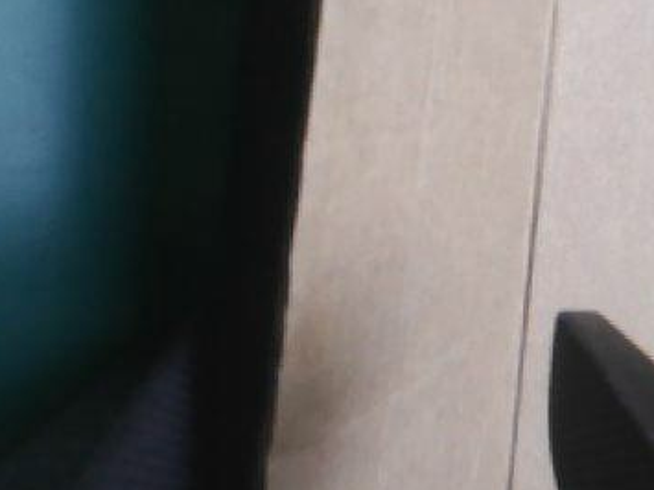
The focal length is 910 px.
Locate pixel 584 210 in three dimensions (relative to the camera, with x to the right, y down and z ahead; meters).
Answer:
(0.057, -0.008, 0.201)

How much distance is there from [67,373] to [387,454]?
0.064 m

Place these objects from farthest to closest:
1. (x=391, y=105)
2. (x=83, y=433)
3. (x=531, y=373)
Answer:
(x=531, y=373) > (x=391, y=105) > (x=83, y=433)

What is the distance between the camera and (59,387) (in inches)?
4.40

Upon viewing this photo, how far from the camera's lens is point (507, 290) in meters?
0.180

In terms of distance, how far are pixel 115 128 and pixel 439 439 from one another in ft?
0.296

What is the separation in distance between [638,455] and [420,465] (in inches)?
3.20

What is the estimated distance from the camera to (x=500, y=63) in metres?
0.161

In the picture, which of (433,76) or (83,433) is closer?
(83,433)

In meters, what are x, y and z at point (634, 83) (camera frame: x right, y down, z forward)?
(0.071, -0.037, 0.207)

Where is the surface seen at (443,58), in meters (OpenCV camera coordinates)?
(0.019, -0.031, 0.147)

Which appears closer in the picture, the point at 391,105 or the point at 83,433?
the point at 83,433

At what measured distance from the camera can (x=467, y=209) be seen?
0.163 m

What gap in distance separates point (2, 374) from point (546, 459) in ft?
0.449

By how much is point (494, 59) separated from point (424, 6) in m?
0.024

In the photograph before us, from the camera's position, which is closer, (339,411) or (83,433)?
(83,433)

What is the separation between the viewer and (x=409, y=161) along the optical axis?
0.146m

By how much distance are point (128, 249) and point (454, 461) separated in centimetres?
8.7

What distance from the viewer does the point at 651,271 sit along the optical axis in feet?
0.764

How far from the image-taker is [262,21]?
116mm

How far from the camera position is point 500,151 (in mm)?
167

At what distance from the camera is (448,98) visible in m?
0.151

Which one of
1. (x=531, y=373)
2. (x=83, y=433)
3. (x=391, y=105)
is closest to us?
(x=83, y=433)
